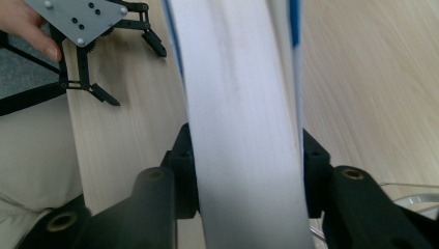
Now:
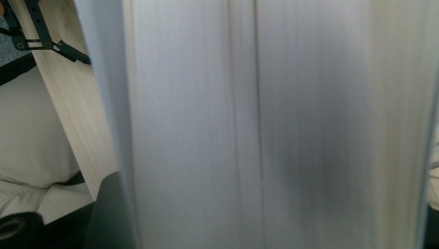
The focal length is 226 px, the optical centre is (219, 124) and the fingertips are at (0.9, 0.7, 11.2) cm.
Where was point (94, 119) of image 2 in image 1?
[108, 153]
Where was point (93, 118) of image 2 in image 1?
[107, 152]
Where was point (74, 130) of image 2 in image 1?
[86, 160]
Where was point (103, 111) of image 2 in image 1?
[116, 146]
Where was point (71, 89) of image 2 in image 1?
[93, 124]
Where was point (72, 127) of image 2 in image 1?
[86, 157]
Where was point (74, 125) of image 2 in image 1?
[87, 155]
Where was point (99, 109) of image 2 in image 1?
[115, 144]
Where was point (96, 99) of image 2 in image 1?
[113, 135]
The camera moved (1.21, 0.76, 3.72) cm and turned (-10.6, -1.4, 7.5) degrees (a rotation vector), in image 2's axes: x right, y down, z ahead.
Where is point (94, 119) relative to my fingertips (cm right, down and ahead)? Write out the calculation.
Match in image 1: (108, 153)
Lens distortion: small
With the camera's turn undone = (108, 153) rotated by (10.6, 1.4, -7.5) degrees = (118, 125)
Shift in x = 118 - 94 = 24 px
Pixels from centre = 118 - 219 = -101 px
Depth = (focal length * move right - pixels from centre * move ahead) / shift = (226 * 1.21 - (-101) * 3.72) / 24 = (273.46 - (-375.72)) / 24 = 649.18 / 24 = 27.0 cm
Right of the camera = (x - centre x) * depth / focal length = (94 - 219) * 27.0 / 226 = -14.9 cm
Down from the camera = (y - centre y) * depth / focal length = (119 - 124) * 27.0 / 226 = -0.6 cm
From the fingertips = (right, down, depth) - fingertips = (-14.9, -0.6, 27.0) - (0.9, 0.7, 11.2) = (-15.8, -1.3, 15.8) cm
Between the fingers? no
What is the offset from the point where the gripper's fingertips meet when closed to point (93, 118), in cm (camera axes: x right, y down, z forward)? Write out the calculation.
Match in image 1: (107, 152)
Lens distortion: small
With the camera's turn undone = (107, 152) rotated by (10.6, 1.4, -7.5) degrees = (117, 124)
Shift in x = 117 - 93 = 24 px
Pixels from centre = 117 - 219 = -102 px
Depth = (focal length * move right - pixels from centre * move ahead) / shift = (226 * 1.21 - (-102) * 3.72) / 24 = (273.46 - (-379.44)) / 24 = 652.9 / 24 = 27.2 cm
Right of the camera = (x - centre x) * depth / focal length = (93 - 219) * 27.2 / 226 = -15.2 cm
Down from the camera = (y - centre y) * depth / focal length = (118 - 124) * 27.2 / 226 = -0.7 cm
From the fingertips = (right, down, depth) - fingertips = (-15.2, -0.7, 27.2) - (0.9, 0.7, 11.2) = (-16.1, -1.4, 16.0) cm
Between the fingers? no
